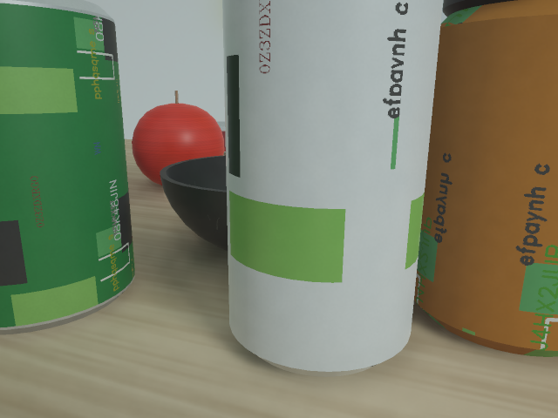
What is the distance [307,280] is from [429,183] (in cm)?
6.2

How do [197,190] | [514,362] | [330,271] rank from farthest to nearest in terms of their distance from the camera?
[197,190] → [514,362] → [330,271]

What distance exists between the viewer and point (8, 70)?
13.1cm

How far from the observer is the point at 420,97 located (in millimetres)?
115

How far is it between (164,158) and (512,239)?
263mm

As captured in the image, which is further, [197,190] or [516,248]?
[197,190]

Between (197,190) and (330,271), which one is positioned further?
(197,190)

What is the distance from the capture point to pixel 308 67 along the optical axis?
4.15 inches

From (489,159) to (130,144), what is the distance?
23.02 inches

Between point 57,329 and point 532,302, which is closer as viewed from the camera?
point 532,302

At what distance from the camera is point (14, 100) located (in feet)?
0.439

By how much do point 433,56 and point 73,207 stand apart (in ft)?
0.398

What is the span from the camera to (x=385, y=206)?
0.117 meters

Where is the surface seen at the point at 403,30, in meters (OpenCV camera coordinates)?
(0.029, -0.042, 0.106)

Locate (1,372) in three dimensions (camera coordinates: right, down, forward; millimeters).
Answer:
(-83, 49, 134)

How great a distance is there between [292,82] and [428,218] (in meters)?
0.076

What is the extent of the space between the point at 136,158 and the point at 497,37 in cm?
28.9

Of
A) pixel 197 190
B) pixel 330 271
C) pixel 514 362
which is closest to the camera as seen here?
pixel 330 271

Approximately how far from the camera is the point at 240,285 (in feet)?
0.439

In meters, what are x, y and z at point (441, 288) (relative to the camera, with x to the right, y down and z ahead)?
(0.055, 0.027, 0.152)

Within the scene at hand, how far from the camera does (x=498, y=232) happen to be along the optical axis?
0.440ft

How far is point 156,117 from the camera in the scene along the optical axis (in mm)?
343

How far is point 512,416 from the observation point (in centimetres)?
11.8
